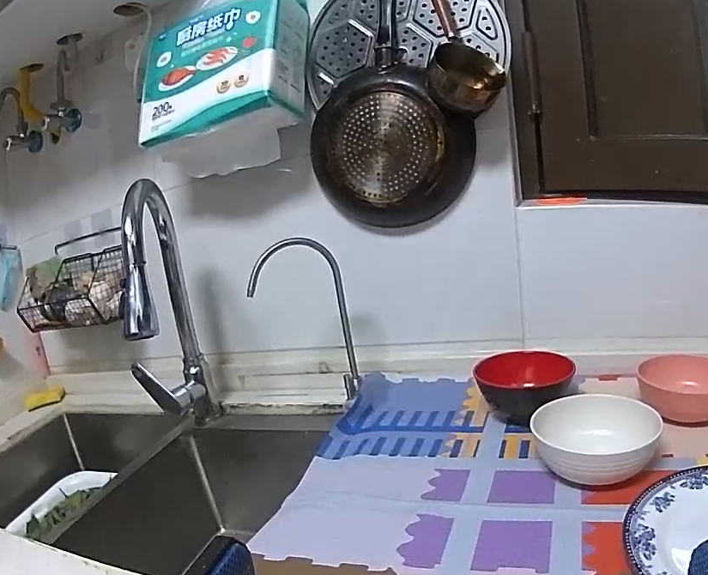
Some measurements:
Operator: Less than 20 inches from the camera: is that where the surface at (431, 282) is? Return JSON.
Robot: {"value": false}
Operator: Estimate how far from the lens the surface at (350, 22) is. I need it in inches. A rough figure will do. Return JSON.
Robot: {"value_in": 26}
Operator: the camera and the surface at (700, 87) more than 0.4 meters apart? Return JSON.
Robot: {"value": true}
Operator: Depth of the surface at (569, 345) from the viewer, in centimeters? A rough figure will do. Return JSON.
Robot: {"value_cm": 65}
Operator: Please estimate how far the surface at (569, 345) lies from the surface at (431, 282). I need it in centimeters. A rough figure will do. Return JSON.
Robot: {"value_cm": 20}
